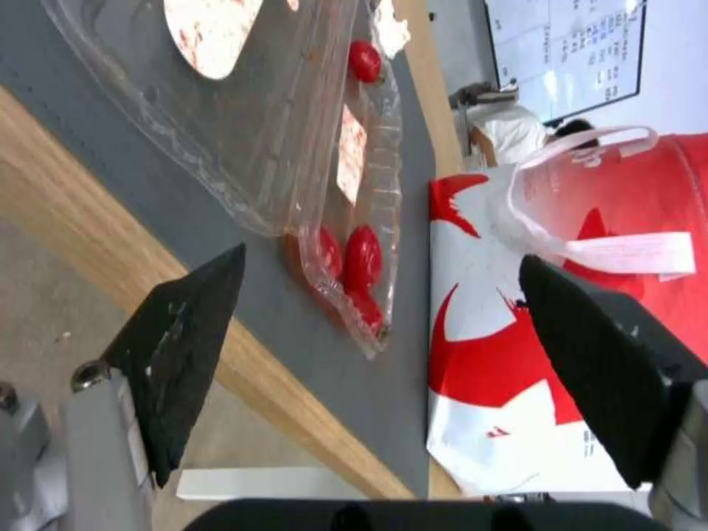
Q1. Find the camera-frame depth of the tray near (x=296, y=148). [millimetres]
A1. Approximately 204 millimetres.

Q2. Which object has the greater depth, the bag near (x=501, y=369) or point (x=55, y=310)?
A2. Point (x=55, y=310) is deeper.

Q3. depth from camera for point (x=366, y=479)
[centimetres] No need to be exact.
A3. Approximately 26 centimetres.

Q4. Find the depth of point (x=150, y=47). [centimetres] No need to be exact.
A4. Looks like 14 centimetres.

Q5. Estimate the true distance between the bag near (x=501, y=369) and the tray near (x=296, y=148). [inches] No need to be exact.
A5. I'd say 10 inches.

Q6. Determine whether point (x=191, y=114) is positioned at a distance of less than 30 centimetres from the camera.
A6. Yes.

